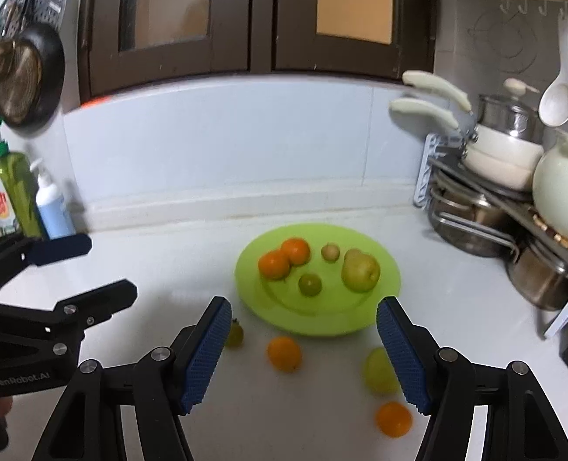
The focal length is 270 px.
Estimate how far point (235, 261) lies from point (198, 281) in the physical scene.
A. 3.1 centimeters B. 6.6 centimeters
B
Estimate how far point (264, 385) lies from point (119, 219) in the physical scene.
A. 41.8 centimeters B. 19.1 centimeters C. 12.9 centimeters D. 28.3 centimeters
A
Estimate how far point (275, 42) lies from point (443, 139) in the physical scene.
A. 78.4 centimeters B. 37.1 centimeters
B
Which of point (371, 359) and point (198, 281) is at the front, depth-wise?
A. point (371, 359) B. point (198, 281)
A
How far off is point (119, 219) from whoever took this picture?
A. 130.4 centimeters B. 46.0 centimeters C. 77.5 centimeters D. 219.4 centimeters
B
